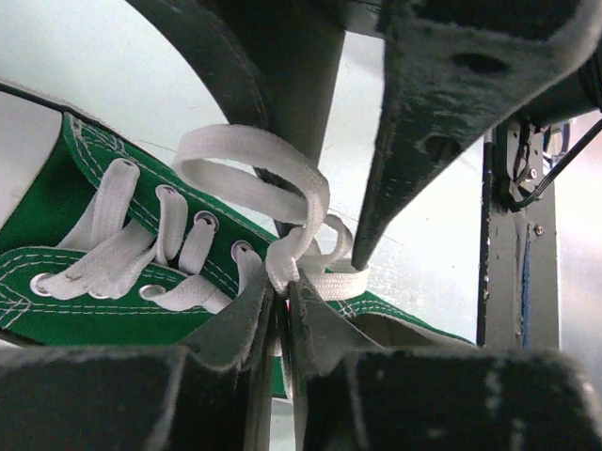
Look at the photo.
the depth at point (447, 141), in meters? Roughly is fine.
0.08

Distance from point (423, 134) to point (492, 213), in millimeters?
321

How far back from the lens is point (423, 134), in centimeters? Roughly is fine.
8

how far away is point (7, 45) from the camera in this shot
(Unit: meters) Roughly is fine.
0.17

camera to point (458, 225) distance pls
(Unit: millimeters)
338

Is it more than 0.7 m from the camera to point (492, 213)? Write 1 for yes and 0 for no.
0

